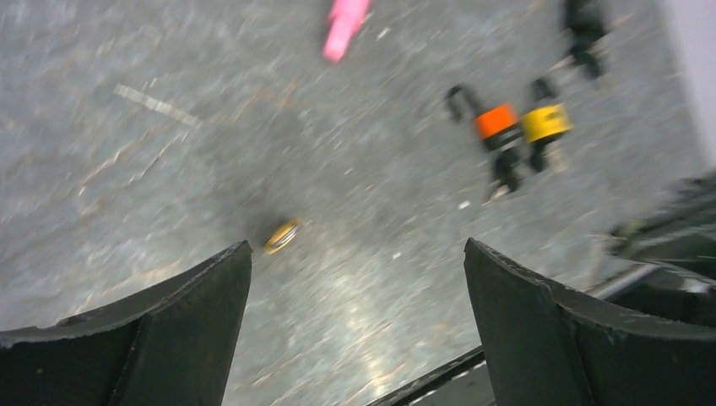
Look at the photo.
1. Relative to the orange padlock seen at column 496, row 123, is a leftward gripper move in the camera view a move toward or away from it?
Away from
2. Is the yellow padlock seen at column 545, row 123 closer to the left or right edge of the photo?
Right
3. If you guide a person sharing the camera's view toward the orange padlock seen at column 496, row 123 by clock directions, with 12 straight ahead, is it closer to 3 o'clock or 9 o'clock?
3 o'clock
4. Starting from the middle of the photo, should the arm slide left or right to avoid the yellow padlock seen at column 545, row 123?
Left
